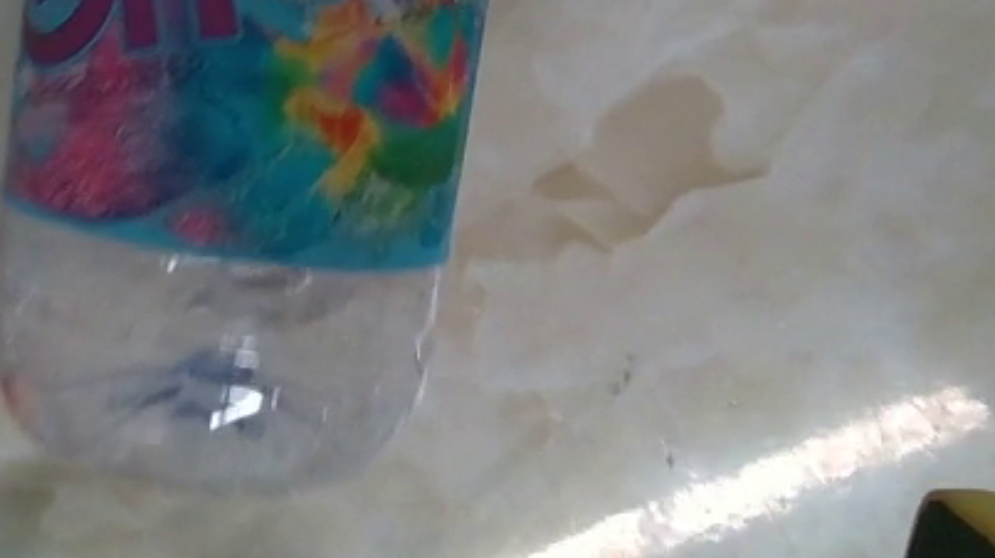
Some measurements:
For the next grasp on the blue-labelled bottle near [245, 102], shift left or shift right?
Left
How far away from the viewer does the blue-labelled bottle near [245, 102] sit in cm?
About 12.2 cm
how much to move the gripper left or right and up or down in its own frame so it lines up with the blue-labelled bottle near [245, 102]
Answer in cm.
2.4 cm left, 2.7 cm up
